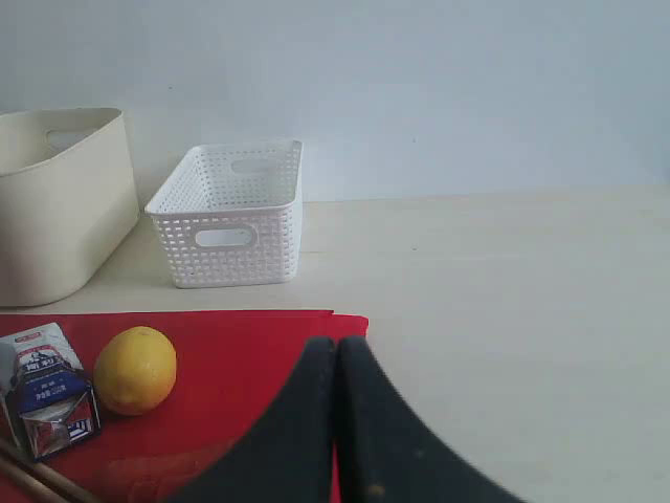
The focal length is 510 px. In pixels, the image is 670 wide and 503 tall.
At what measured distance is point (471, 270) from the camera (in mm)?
528

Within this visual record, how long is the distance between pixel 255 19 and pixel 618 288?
0.48m

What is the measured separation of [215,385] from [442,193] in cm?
42.0

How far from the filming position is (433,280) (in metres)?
0.52

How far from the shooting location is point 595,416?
356 millimetres

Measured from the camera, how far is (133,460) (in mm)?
314

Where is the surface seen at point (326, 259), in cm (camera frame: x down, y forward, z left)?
(3.2, 56.6, 0.8)

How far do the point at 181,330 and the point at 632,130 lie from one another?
1.921 ft

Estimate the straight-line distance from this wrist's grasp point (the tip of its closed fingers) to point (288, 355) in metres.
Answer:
0.31

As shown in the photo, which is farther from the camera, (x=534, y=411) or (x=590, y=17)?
(x=590, y=17)

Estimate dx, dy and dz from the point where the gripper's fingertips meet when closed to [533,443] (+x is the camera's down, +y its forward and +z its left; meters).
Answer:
(0.106, 0.220, -0.129)

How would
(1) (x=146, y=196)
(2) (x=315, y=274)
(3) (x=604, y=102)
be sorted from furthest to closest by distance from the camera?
(1) (x=146, y=196), (3) (x=604, y=102), (2) (x=315, y=274)

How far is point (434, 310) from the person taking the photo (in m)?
0.47

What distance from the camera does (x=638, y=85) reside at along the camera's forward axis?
0.63 meters

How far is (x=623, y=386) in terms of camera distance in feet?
1.25

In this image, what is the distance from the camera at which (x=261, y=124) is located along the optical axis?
0.66m

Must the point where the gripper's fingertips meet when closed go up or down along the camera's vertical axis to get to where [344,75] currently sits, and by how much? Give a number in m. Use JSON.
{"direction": "up", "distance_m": 0.222}

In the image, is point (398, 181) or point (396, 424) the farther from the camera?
point (398, 181)

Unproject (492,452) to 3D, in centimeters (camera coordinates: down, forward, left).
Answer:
(14.3, 33.6, -10.3)

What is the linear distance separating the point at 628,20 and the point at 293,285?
1.583 feet

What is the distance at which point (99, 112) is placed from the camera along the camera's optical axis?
2.179 ft

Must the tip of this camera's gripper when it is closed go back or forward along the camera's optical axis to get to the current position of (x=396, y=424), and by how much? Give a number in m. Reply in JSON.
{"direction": "back", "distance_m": 0.040}

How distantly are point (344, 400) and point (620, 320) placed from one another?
0.43 meters

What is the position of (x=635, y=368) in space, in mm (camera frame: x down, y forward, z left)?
(105, 396, -230)

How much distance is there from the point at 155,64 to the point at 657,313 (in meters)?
0.60

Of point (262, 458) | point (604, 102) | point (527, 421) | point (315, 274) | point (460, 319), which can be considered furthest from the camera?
point (604, 102)

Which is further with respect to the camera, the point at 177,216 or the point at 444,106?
the point at 444,106
